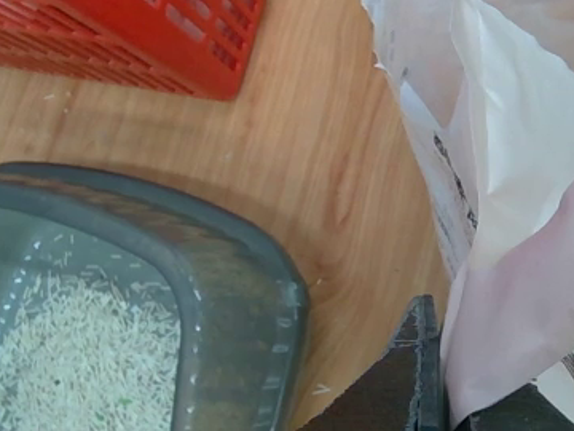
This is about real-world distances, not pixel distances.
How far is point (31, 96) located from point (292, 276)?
293 mm

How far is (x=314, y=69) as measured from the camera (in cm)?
47.4

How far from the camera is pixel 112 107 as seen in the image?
53.2cm

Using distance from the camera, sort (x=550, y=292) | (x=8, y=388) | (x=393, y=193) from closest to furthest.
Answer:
(x=550, y=292)
(x=393, y=193)
(x=8, y=388)

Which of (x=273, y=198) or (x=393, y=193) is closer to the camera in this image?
(x=393, y=193)

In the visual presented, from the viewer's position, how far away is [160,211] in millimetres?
381

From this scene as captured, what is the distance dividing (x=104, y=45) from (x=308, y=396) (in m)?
0.227

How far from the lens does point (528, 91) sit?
0.479 feet

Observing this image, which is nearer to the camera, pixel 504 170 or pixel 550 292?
pixel 550 292

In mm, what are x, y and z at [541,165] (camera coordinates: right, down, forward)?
(55, -11, 142)

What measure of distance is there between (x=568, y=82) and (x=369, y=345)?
28.0 centimetres

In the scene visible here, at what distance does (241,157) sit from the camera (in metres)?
0.480

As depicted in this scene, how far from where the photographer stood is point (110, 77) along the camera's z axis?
1.615 feet

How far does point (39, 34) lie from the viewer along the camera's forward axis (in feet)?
1.369

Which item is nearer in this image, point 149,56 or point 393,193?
point 149,56

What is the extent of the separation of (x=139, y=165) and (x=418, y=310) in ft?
1.291

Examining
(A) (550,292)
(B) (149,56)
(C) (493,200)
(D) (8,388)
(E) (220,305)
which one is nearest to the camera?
(A) (550,292)

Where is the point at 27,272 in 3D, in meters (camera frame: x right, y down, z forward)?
(-0.170, 0.039, 0.518)

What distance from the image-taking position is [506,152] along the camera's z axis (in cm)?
13.5

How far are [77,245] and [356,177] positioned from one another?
0.197 metres

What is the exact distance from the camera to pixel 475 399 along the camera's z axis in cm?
9.1

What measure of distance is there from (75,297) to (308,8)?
249 mm

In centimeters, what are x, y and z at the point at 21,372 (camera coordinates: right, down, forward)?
(-17.0, 10.4, 50.3)
